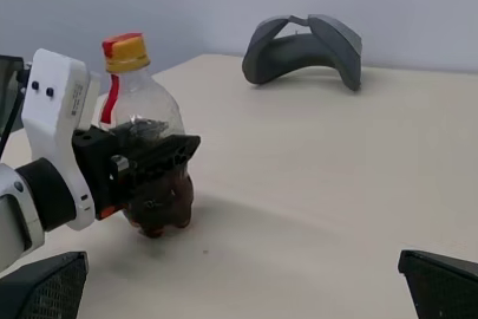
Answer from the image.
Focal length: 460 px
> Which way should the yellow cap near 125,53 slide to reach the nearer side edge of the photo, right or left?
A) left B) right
A
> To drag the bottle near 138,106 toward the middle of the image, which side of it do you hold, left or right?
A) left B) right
B
